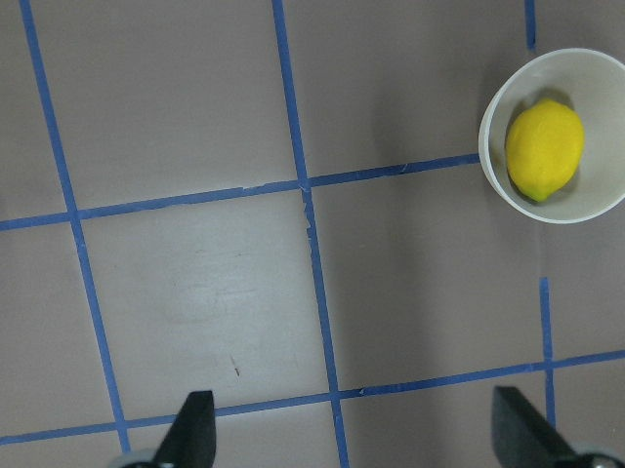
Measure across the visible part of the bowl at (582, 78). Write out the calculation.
Real span ≈ 14.8 cm
Edges: (551, 52), (551, 222)
Span in pixels = 222 − 52 = 170 px
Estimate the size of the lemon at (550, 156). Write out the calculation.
Real span ≈ 7.5 cm
Edges: (520, 114), (568, 180)
Span in pixels = √((568 − 520)² + (180 − 114)²) = 82 px
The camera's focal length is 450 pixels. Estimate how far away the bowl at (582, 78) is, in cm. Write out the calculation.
Distance from the camera = focal length × real span ÷ span in pixels = 450 × 14.8 ÷ 170 = 39.2 cm
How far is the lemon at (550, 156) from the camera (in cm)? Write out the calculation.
Distance from the camera = focal length × real span ÷ span in pixels = 450 × 7.5 ÷ 82 = 41.2 cm
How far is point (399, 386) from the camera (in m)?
0.504
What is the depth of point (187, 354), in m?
0.493
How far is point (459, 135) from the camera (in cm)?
46.1
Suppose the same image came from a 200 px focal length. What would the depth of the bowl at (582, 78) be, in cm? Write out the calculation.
Distance from the camera = focal length × real span ÷ span in pixels = 200 × 14.8 ÷ 170 = 17.4 cm
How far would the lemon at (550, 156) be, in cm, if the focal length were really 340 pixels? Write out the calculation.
Distance from the camera = focal length × real span ÷ span in pixels = 340 × 7.5 ÷ 82 = 31.1 cm
